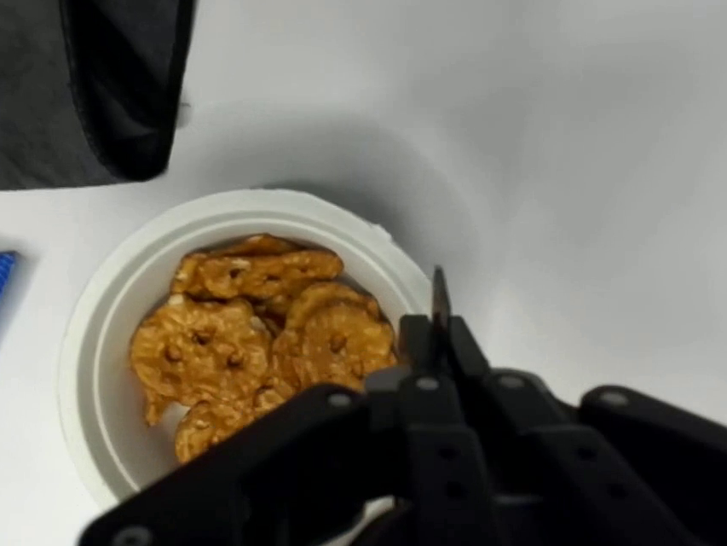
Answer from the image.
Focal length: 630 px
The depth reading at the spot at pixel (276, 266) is 25.3 cm.
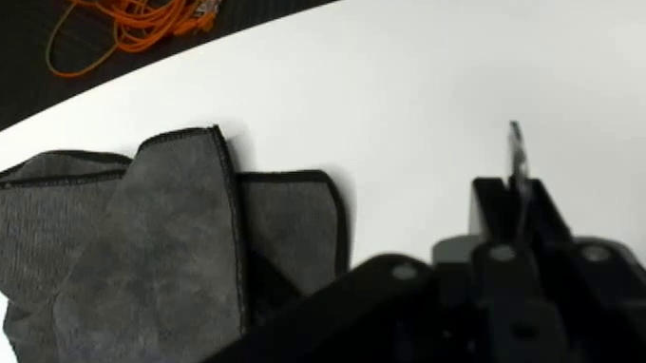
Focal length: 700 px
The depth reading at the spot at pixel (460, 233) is 32.9 cm.
